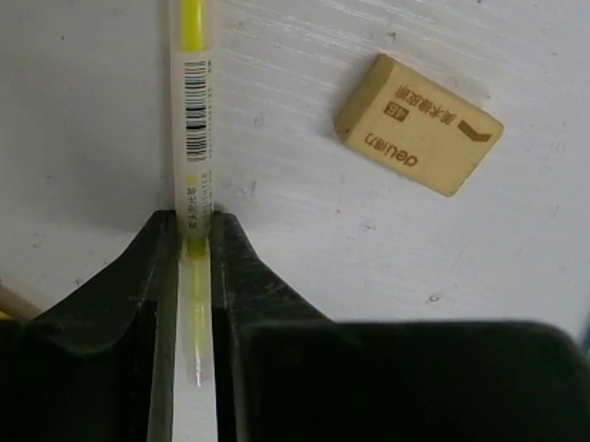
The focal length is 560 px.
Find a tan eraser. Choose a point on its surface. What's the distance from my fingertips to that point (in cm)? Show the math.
Where the fingertips would meet: pixel (198, 222), depth ≈ 14.9 cm
Tan eraser: pixel (418, 124), depth ≈ 12.8 cm
Forward = object depth - fingertip depth = 12.8 - 14.9 = -2.1 cm
Right of the fingertips ≈ 5.2 cm
Down from the fingertips ≈ -2.5 cm
Distance = sqrt(forward^2 + right^2 + down^2) = sqrt((-2.1)^2 + 5.2^2 + (-2.5)^2) = 6.1 cm
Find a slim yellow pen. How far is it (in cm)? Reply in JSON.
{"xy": [191, 54], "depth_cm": 12.5}
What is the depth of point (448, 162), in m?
0.13
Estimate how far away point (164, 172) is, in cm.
14.4
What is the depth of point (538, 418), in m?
0.03
